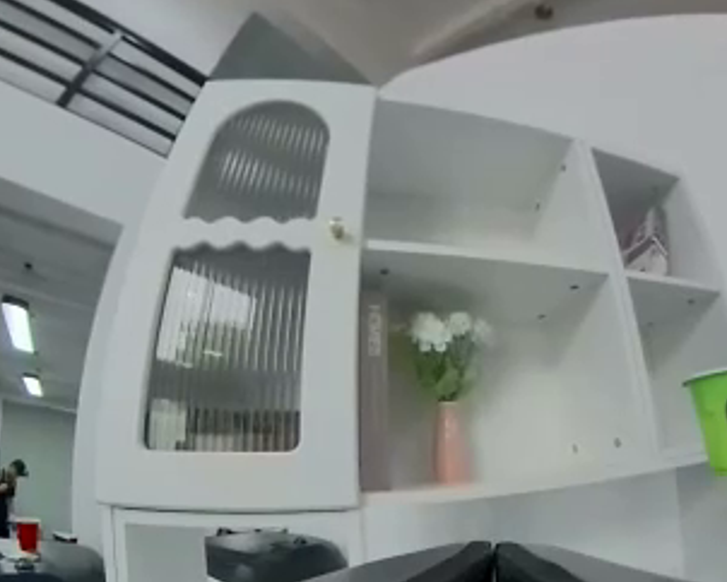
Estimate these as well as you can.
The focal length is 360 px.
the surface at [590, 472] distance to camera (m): 0.367
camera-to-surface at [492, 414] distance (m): 0.619
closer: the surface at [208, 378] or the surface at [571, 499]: surface at [208, 378]
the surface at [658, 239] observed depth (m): 0.625
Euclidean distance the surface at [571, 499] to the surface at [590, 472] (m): 0.516
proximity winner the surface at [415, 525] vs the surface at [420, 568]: surface at [420, 568]
